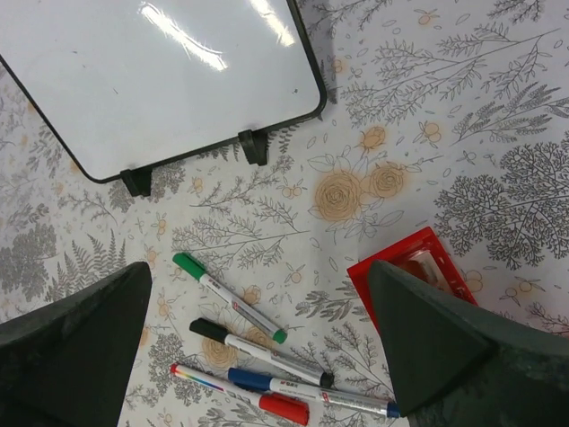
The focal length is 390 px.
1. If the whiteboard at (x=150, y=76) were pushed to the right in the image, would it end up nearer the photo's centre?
yes
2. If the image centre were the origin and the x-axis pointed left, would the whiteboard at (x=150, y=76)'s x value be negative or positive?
positive
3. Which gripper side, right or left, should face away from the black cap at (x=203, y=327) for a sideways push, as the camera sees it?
right
